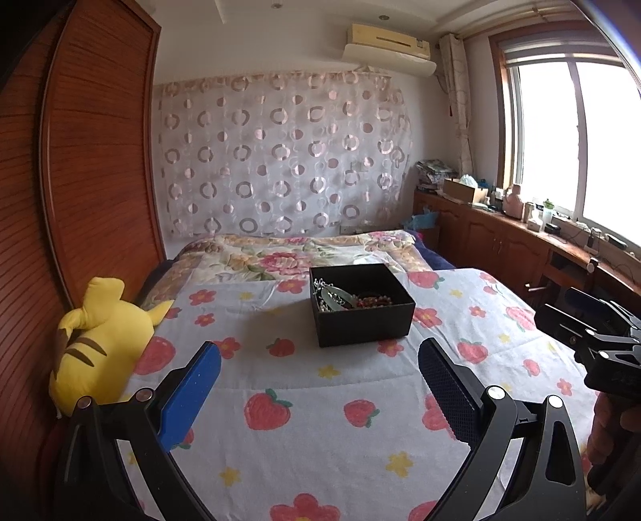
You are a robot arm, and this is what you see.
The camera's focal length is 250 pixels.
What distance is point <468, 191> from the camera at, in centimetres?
approx. 154 centimetres
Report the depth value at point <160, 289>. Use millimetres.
approx. 851 millimetres
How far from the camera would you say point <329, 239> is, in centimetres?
approx. 149 centimetres
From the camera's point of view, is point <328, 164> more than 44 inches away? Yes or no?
yes
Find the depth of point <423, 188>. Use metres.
approx. 2.13 metres
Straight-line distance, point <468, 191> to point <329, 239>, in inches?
approx. 45 inches
